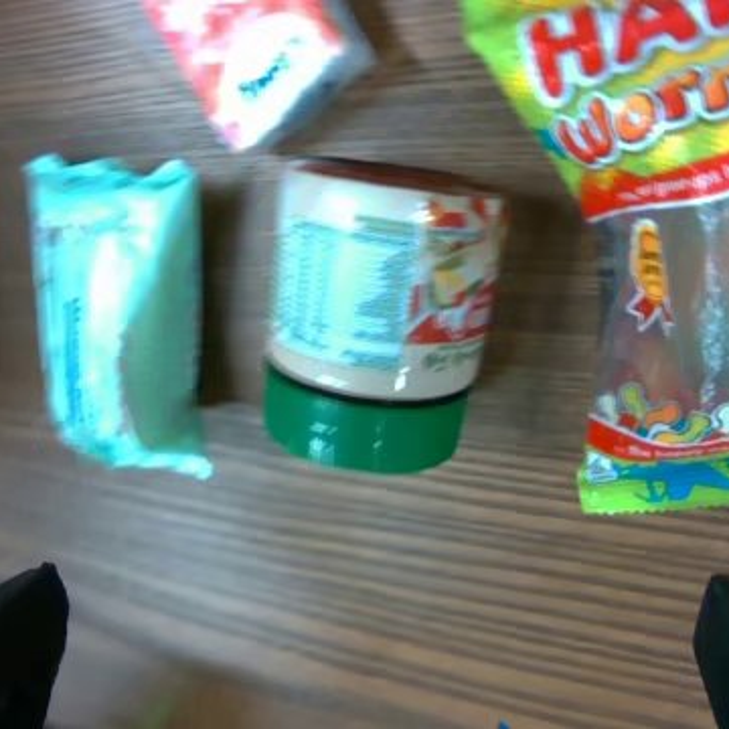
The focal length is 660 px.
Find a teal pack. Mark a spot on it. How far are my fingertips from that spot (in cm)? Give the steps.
Where the fingertips would meet: pixel (379, 603), depth: about 9.5 cm
Teal pack: pixel (114, 219), depth: about 23.3 cm
Forward = object depth - fingertip depth = 23.3 - 9.5 = 13.8 cm
Right of the fingertips: about -9.5 cm
Down from the fingertips: about -8.6 cm
Distance = sqrt(forward^2 + right^2 + down^2) = sqrt(13.8^2 + (-9.5)^2 + (-8.6)^2) = 18.8 cm
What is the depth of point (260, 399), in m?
0.272
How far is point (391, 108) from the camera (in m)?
0.223
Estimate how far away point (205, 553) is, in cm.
30.5
